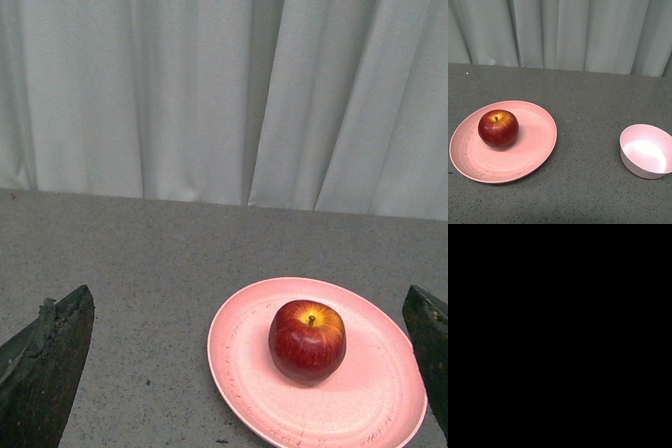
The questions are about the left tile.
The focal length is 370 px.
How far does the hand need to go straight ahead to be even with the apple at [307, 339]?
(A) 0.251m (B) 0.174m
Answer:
(B)
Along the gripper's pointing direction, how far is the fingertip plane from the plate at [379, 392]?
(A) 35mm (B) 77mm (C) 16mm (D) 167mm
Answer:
(D)
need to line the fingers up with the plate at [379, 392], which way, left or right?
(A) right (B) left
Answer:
(A)
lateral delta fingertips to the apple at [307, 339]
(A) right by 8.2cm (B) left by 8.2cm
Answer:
(A)
